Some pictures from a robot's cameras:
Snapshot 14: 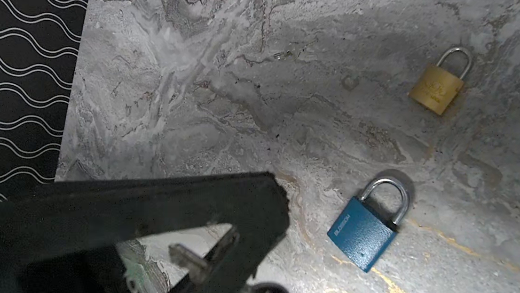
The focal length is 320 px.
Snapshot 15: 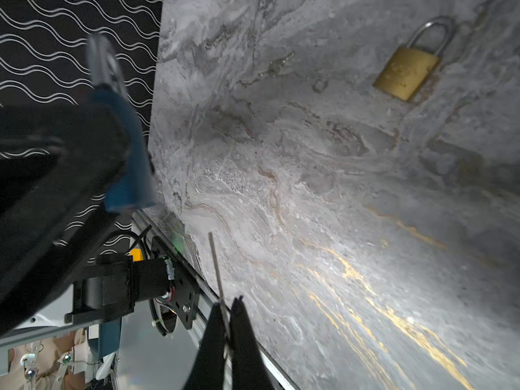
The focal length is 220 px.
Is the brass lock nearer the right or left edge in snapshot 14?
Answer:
right
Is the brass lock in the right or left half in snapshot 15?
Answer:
right
